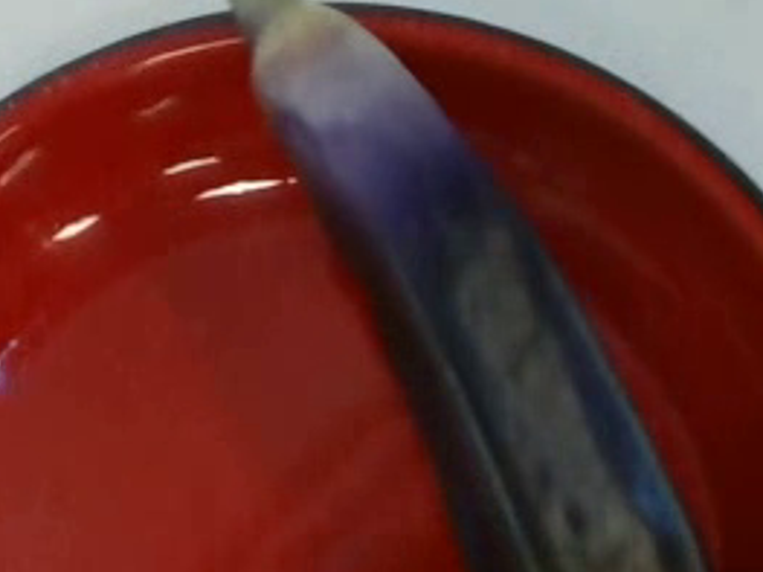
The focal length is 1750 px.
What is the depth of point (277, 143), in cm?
39.4
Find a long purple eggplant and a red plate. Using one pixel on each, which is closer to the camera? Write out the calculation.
Long purple eggplant: pixel (543, 471), depth ≈ 33.2 cm
Red plate: pixel (62, 558), depth ≈ 39.0 cm
Depths: 33.2 < 39.0
Answer: long purple eggplant
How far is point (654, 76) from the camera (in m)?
0.396
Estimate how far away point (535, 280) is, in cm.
34.0
